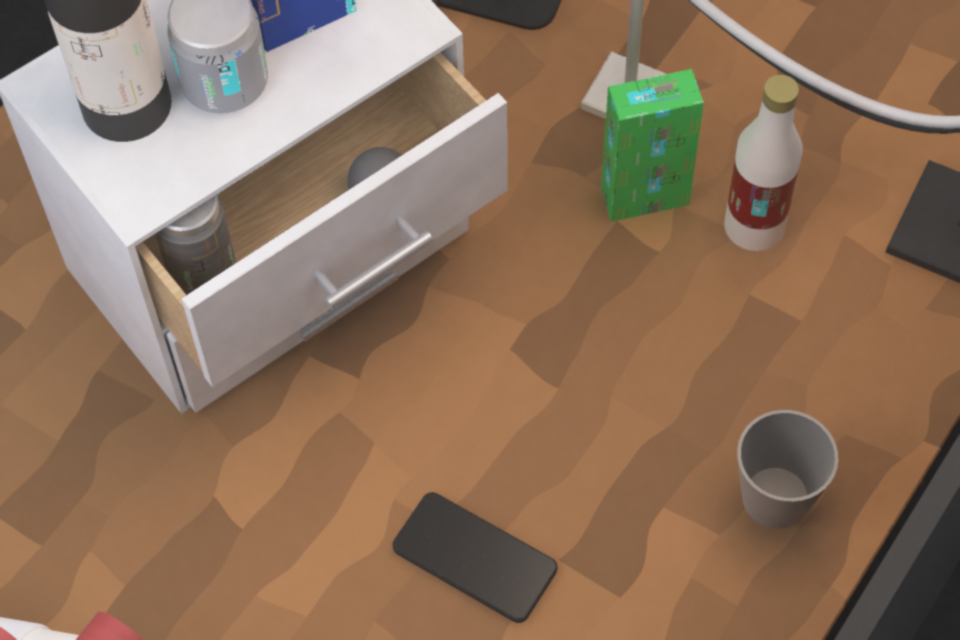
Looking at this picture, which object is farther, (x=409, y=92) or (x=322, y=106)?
(x=409, y=92)

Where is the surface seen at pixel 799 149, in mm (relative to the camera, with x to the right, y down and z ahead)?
(294, -157, 1879)

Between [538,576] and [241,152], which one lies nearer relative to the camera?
[241,152]

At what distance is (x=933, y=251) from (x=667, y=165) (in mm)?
274

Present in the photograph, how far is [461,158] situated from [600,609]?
422 millimetres

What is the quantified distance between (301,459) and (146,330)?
0.196m

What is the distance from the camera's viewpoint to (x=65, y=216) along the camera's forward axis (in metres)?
1.825

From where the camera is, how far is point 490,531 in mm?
1851

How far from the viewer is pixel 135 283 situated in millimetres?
1720

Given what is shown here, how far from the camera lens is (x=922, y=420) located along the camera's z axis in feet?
6.256

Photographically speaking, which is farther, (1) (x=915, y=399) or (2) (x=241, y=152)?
(1) (x=915, y=399)

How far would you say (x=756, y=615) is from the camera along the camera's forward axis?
181.7 cm

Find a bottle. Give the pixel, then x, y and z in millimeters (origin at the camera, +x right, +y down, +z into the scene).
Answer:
(765,170), at (262, -137, 1875)

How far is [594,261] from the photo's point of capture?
1.995m

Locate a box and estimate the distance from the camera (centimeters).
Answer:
(650, 144), 190.8 centimeters

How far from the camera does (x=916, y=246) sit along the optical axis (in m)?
1.980

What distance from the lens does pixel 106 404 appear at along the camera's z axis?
1928mm

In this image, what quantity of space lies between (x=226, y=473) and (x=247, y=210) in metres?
0.247

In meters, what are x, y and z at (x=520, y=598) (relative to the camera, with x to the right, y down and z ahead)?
(0.036, 0.248, 1.820)
